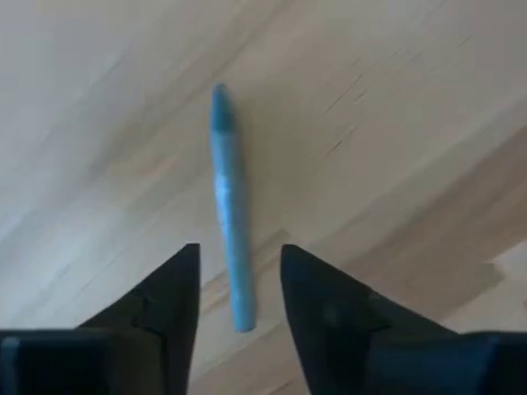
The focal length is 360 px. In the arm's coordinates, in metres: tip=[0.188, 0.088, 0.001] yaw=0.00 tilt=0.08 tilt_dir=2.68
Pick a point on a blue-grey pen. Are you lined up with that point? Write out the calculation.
Blue-grey pen: pixel (231, 209)
Going straight down, the gripper lands at: (246, 236)
Offset right in the image ≈ -0.005 m
Offset up in the image ≈ 0.011 m
Image right, in the arm's axes = (cos(yaw), sin(yaw)) = (cos(0.00), sin(0.00)) = (1.000, 0.000)
Image up, in the arm's axes = (-sin(yaw), cos(yaw)) = (0.000, 1.000)
Move = offset right × image right + offset up × image up = -0.005 × (1.000, 0.000) + 0.011 × (0.000, 1.000) = (-0.005, 0.011) m
Target = tip + move = (0.188, 0.088) + (-0.005, 0.011) = (0.183, 0.099) m
Distance to move = √((-0.005)² + 0.011²) = 0.012 m
Lined up (within 0.02 m)? 0.012 < 0.02, so yes
